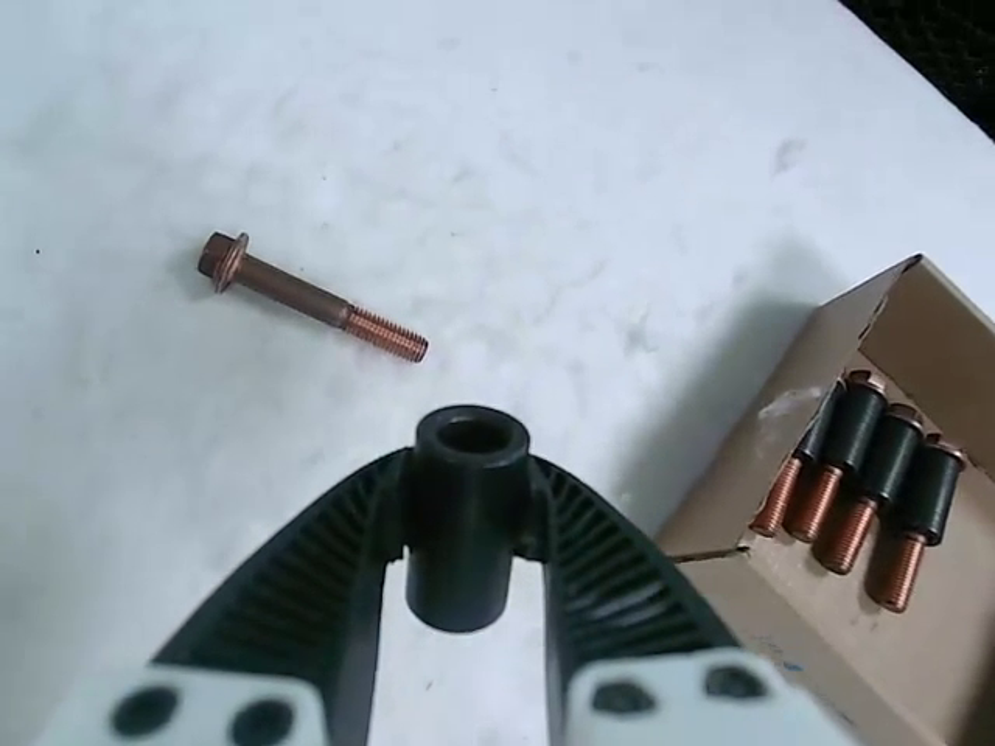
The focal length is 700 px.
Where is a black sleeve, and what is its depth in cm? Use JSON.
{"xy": [465, 512], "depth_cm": 11.8}
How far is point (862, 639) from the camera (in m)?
0.25
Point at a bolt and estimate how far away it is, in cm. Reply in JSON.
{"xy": [310, 296], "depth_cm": 21.9}
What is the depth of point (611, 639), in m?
0.09
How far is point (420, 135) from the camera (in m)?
0.27
